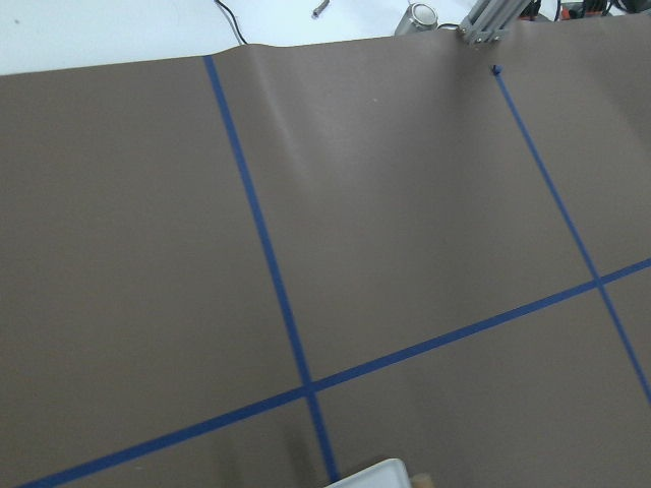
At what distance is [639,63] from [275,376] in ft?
2.49

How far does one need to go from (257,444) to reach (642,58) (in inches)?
32.53

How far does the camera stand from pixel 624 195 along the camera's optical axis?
651mm

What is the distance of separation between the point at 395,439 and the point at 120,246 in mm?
334

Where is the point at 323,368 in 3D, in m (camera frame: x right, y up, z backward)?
(-0.002, -0.123, -0.477)

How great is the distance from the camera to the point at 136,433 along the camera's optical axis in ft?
1.38

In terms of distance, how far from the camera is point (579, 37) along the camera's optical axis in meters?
0.75

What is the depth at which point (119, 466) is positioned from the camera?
40.8cm

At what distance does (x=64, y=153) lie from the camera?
494 mm

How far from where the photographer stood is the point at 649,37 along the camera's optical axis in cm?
79.0

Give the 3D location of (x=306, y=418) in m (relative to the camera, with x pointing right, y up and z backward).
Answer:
(-0.019, -0.166, -0.456)

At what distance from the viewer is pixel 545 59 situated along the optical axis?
0.71 m

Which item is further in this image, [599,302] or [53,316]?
[599,302]

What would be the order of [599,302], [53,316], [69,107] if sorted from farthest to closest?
[599,302], [69,107], [53,316]

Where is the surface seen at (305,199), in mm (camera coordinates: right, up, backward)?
(-23, 54, -539)

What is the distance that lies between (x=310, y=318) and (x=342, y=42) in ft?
1.25

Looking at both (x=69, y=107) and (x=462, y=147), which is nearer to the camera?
(x=69, y=107)

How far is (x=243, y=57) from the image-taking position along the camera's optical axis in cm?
58.7

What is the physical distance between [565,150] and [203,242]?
50.3cm

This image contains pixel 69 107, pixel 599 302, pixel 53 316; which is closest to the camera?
pixel 53 316

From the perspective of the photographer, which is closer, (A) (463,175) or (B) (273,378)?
(B) (273,378)

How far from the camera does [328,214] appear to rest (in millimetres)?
539

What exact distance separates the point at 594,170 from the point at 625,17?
34.1 centimetres
